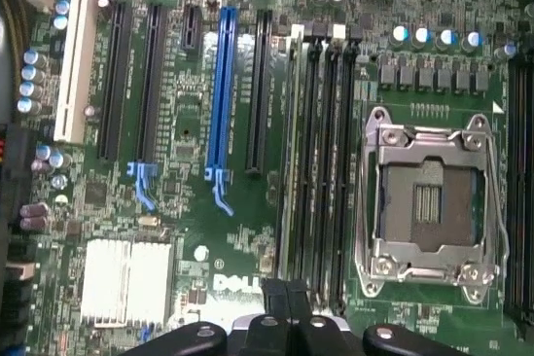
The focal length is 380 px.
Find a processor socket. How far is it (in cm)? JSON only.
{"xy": [430, 228], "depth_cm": 20.5}
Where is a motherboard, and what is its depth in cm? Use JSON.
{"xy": [297, 111], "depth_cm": 21.4}
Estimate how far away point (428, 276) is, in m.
0.202
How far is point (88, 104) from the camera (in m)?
0.216
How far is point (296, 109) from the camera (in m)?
0.214
